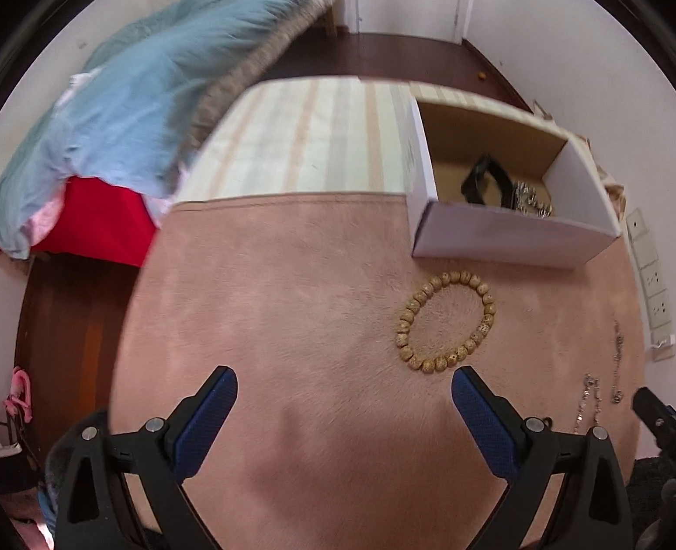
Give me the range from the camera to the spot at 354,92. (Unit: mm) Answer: 303 millimetres
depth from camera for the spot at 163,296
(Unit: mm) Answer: 201 millimetres
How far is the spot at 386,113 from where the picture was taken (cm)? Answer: 27.8 centimetres
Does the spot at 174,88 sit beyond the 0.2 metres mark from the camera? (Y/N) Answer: Y
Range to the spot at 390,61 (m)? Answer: 1.207 metres
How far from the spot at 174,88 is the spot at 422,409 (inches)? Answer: 17.5 inches
